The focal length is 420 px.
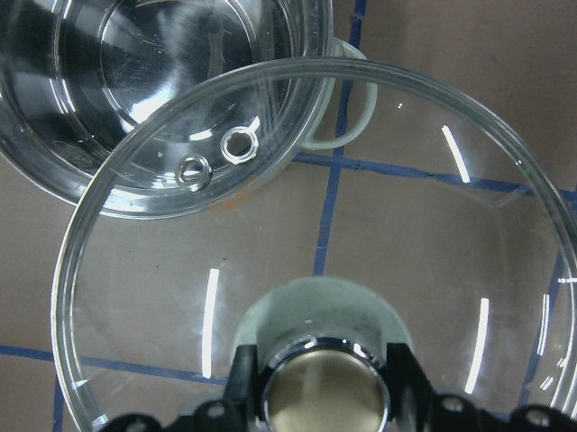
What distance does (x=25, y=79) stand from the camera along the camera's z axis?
0.991 feet

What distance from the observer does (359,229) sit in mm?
408

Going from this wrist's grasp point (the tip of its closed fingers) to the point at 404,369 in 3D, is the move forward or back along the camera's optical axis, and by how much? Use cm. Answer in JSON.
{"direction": "back", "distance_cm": 2.6}

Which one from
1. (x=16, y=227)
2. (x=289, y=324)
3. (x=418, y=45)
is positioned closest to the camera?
(x=289, y=324)

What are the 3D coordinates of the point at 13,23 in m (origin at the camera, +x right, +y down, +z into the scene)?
(-0.196, -0.136, 0.294)

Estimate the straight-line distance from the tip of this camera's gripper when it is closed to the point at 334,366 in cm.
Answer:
3.4

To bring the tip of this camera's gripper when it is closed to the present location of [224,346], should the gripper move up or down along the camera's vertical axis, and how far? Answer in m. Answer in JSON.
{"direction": "down", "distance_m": 0.075}

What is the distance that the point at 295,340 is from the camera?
13.2 cm

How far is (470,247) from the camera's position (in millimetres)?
410

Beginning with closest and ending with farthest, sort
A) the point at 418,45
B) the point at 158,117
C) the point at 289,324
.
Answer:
the point at 289,324 → the point at 158,117 → the point at 418,45

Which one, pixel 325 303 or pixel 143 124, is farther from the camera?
pixel 143 124

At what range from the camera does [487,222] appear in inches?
16.00

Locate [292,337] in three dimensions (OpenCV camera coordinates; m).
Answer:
(0.001, 0.039, 0.135)

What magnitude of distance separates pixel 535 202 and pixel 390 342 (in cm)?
32.9

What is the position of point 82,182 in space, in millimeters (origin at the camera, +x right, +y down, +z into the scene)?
(-140, -23, 282)

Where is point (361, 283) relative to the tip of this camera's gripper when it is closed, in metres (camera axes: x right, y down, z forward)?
(0.059, 0.009, 0.256)

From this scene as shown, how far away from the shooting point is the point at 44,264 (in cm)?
41.6

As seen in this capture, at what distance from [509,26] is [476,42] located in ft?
0.11

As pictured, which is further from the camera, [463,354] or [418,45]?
[463,354]

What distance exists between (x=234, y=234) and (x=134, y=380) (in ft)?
0.62

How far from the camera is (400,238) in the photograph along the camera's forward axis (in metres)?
0.41

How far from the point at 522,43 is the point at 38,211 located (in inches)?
19.06

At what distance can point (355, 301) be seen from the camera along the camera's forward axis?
0.492ft

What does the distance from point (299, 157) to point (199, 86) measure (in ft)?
0.74

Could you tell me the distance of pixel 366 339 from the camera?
13.9 centimetres

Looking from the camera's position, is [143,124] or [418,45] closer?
[143,124]

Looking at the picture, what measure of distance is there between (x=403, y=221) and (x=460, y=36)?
17.7cm
